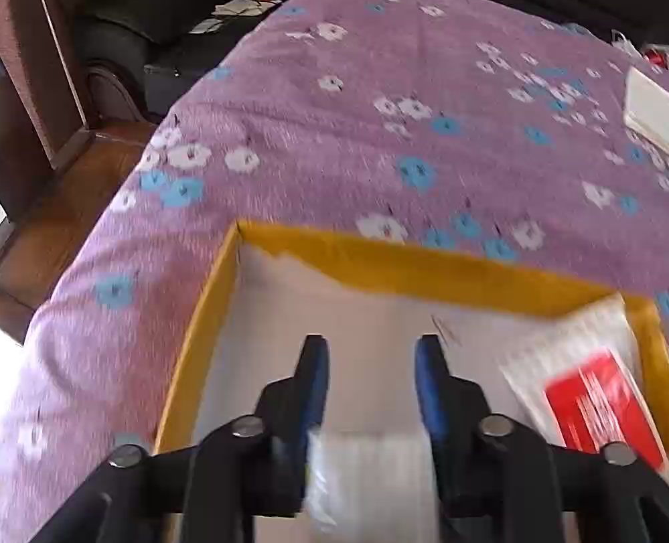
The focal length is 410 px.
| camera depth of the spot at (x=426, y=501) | 7.4 centimeters |
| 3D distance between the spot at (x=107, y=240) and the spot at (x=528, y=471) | 22.2 centimeters |
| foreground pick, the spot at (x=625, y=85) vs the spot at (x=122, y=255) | the spot at (x=122, y=255) |
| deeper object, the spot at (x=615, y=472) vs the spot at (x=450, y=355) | the spot at (x=450, y=355) |
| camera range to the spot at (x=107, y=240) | 20.6 centimeters |
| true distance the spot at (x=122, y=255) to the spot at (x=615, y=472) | 22.3 centimeters |
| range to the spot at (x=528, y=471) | 6.4 centimeters |
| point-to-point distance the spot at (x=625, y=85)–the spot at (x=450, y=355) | 47.9 centimeters |
